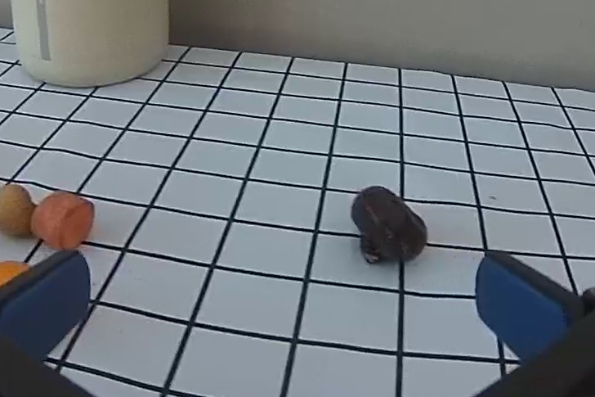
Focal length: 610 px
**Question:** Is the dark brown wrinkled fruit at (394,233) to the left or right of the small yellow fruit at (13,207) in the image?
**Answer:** right

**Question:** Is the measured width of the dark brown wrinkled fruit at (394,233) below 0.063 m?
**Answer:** Yes

